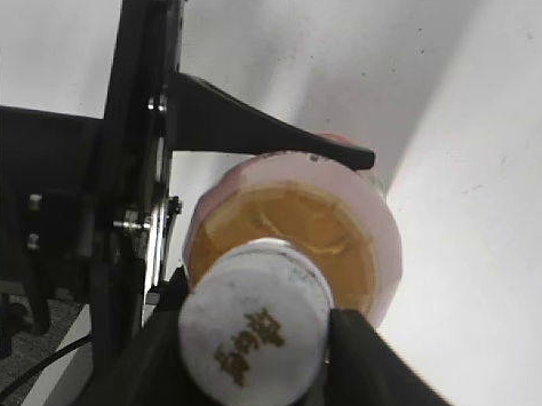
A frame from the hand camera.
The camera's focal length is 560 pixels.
To fit around the cap, the fingers should spread 1in.
The cap is at a depth of 4in.
